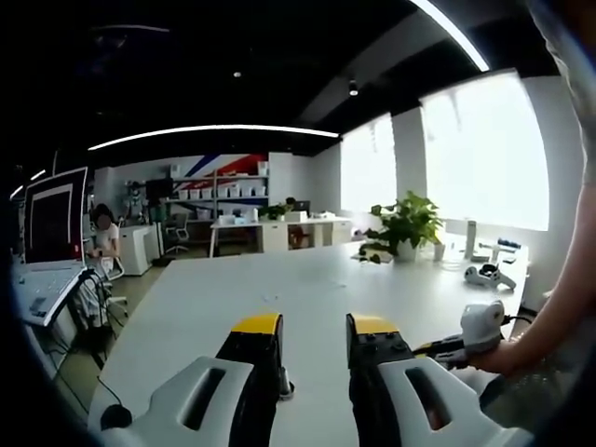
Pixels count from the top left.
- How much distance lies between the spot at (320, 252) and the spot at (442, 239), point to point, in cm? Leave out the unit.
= 69
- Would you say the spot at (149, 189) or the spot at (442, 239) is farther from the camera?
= spot at (149, 189)
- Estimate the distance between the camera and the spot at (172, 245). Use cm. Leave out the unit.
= 365
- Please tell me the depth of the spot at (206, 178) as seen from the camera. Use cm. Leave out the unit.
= 419
